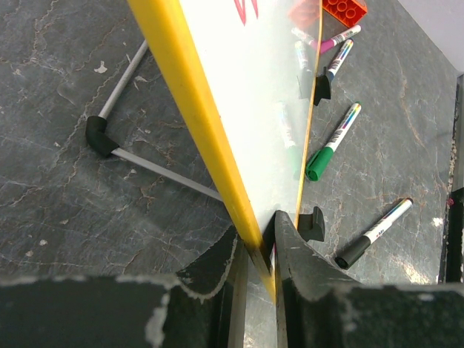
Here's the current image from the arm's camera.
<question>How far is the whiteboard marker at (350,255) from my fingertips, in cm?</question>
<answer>roughly 14 cm</answer>
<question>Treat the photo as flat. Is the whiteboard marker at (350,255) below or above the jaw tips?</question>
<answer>below</answer>
